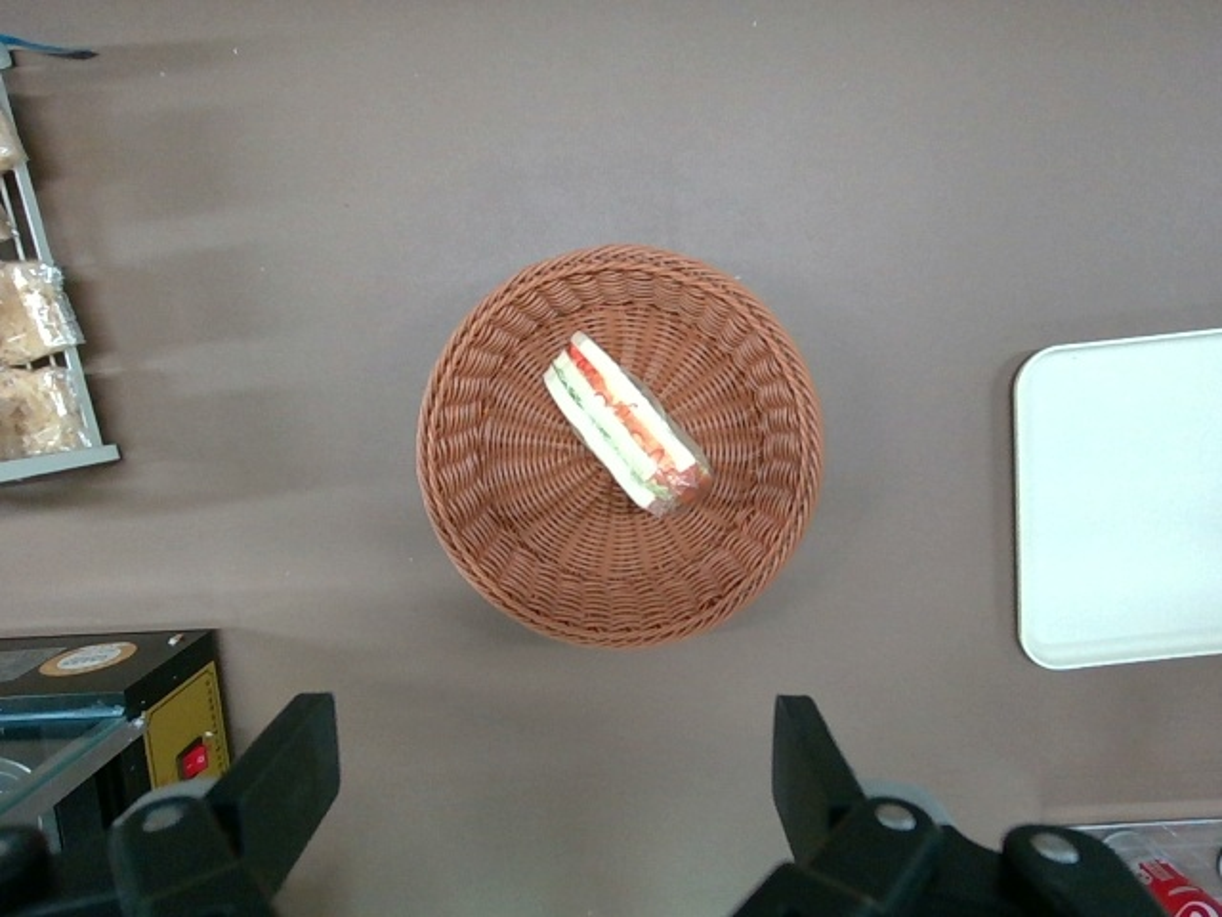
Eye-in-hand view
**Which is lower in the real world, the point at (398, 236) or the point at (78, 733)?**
The point at (398, 236).

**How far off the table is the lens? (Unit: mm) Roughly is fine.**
586 mm.

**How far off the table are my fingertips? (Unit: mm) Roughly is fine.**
432 mm.

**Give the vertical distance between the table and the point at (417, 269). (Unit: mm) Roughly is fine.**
0 mm.

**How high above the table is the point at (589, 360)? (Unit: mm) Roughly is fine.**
62 mm.

